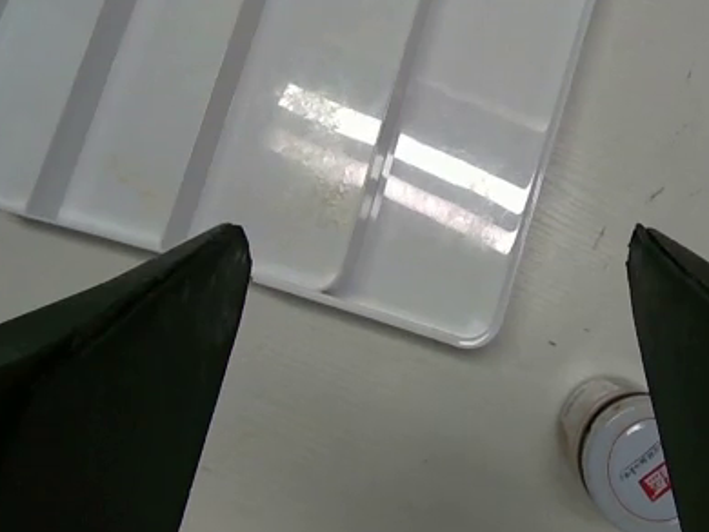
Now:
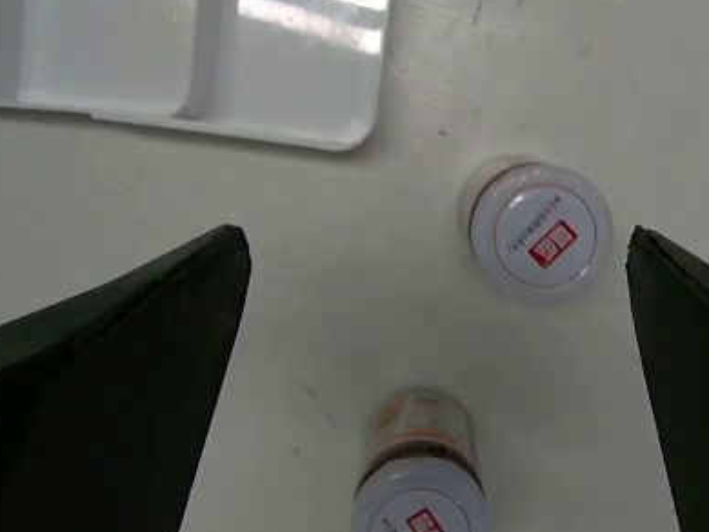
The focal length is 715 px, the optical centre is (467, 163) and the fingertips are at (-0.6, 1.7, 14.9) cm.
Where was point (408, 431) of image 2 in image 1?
out of view
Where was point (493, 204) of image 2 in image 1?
[611, 428]
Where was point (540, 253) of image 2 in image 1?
[650, 485]
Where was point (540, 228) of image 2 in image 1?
[653, 460]
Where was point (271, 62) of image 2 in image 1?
[411, 249]
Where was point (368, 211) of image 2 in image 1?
[473, 409]
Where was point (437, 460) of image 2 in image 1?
out of view
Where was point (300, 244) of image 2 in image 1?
[405, 429]
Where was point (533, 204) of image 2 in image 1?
[648, 435]
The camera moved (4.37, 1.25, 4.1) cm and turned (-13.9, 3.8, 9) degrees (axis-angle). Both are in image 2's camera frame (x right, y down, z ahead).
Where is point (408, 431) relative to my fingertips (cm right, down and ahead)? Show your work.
Match in image 1: out of view, so can't triangulate
Estimated depth ≈ 34.7 cm
Right of the camera = (x - centre x) × depth / focal length = (408 - 467) × 34.7 / 715 = -2.9 cm
Down from the camera = (y - centre y) × depth / focal length = (431 - 163) × 34.7 / 715 = 13.0 cm
From the fingertips = (right, down, depth) - fingertips = (-2.9, 13.0, 34.7) - (-0.6, 1.7, 14.9) = (-2.3, 11.3, 19.8) cm
If I closed now, would that point be between the fingertips? no
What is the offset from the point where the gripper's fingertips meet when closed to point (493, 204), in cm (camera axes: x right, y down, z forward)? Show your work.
Match in image 1: (611, 428)
Lens distortion: small
With the camera's turn undone = (611, 428) rotated by (13.9, -3.8, -9) degrees = (580, 222)
Parallax in x = 580 - 493 = 87 px
Pixels from centre = 580 - 467 = 113 px
Depth = (focal length × move right - pixels from centre × move ahead) / parallax = (715 × 4.37 - 113 × 4.1) / 87 = (3124.55 - 463.3) / 87 = 2661.25 / 87 = 30.6 cm
Right of the camera = (x - centre x) × depth / focal length = (493 - 467) × 30.6 / 715 = 1.1 cm
Down from the camera = (y - centre y) × depth / focal length = (204 - 163) × 30.6 / 715 = 1.8 cm
From the fingertips = (right, down, depth) - fingertips = (1.1, 1.8, 30.6) - (-0.6, 1.7, 14.9) = (1.7, 0.1, 15.7) cm
If I closed now, would that point be between the fingertips? no
